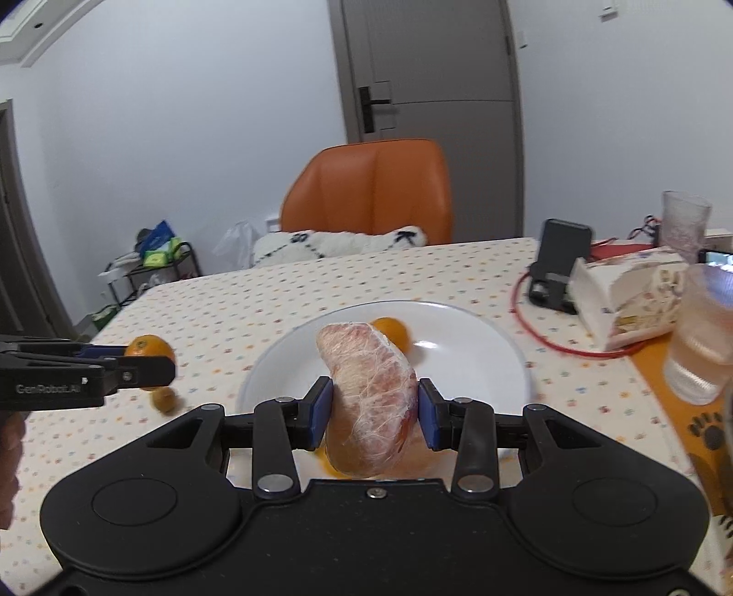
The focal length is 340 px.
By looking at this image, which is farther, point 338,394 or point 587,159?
point 587,159

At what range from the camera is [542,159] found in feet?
4.392

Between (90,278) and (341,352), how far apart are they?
279.2cm

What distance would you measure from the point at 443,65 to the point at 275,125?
2.917 ft

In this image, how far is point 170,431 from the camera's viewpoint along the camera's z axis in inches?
2.79

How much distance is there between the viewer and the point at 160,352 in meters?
0.189

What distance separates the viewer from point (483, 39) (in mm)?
1256

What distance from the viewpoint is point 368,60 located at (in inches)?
52.70

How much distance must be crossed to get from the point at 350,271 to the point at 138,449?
44.4 centimetres

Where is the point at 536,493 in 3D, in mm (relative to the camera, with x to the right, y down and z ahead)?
(29, 35, 50)

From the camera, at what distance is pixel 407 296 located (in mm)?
403

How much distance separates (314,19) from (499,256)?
1597 mm

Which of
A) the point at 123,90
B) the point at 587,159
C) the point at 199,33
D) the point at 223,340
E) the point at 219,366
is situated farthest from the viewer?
the point at 123,90

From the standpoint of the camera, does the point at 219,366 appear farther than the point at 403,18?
No

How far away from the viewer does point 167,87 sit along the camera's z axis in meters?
1.346

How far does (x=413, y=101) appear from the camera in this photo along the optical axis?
4.732 feet

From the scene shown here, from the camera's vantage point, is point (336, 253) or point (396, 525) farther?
point (336, 253)

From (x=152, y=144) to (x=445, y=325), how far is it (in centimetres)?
203.8

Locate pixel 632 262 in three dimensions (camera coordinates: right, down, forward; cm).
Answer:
(24.6, -3.9, 26.0)

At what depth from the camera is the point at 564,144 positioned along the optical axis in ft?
3.641

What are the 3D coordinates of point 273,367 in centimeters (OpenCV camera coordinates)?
(-8.5, 5.3, 26.9)

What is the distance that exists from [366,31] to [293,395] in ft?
5.566

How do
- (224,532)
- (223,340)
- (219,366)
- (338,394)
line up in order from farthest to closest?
(223,340) > (219,366) > (338,394) > (224,532)
